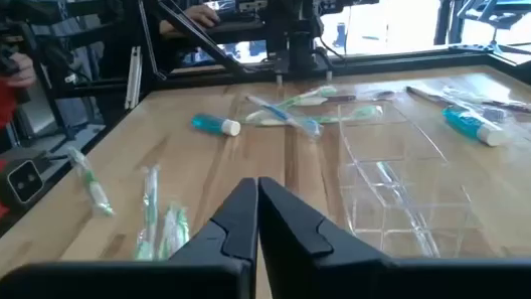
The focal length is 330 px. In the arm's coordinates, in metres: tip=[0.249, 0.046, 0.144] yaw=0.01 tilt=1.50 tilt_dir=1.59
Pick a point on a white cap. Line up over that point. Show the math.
White cap: pixel (490, 133)
Going straight down, the gripper lands: below the image
Error right in the image ≈ 0.290 m
Error up in the image ≈ 0.267 m
Image right, in the arm's axes = (cos(yaw), sin(yaw)) = (cos(0.01), sin(0.01)) = (1.000, 0.010)
Image up, in the arm's axes = (-sin(yaw), cos(yaw)) = (-0.010, 1.000)
Move = error right × image right + error up × image up = 0.290 × (1.000, 0.010) + 0.267 × (-0.010, 1.000) = (0.287, 0.270) m
Goal = tip + move = (0.249, 0.046) + (0.287, 0.270) = (0.536, 0.316) m
Distance to move = √(0.287² + 0.270²) = 0.394 m
Lined up to begin with (within 0.02 m)? 0.394 ≥ 0.02, so no
